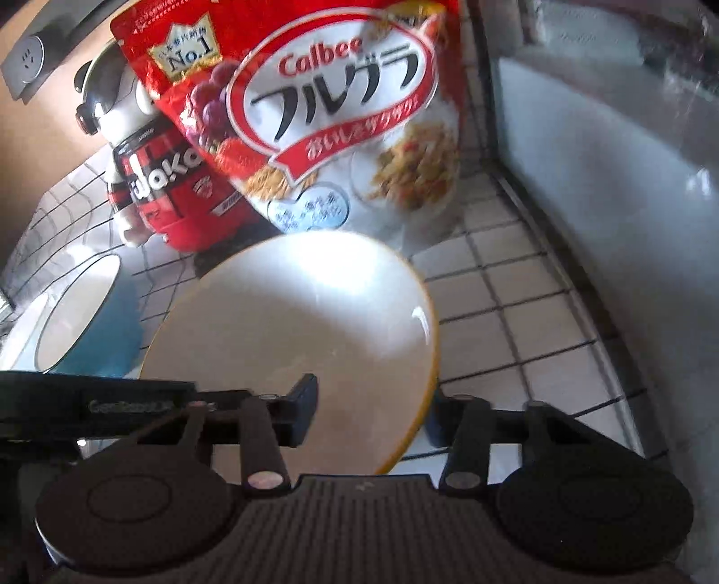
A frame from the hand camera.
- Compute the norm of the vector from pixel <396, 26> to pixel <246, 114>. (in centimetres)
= 11.2
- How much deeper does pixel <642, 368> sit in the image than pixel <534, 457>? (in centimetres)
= 5.1
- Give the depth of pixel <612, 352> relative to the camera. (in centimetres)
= 14.4
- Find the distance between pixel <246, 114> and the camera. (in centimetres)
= 17.1
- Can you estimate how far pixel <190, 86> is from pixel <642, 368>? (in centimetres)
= 28.9
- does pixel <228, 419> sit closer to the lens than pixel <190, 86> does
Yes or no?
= Yes.
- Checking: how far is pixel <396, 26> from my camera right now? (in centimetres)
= 16.1
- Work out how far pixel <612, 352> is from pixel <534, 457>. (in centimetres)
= 12.9
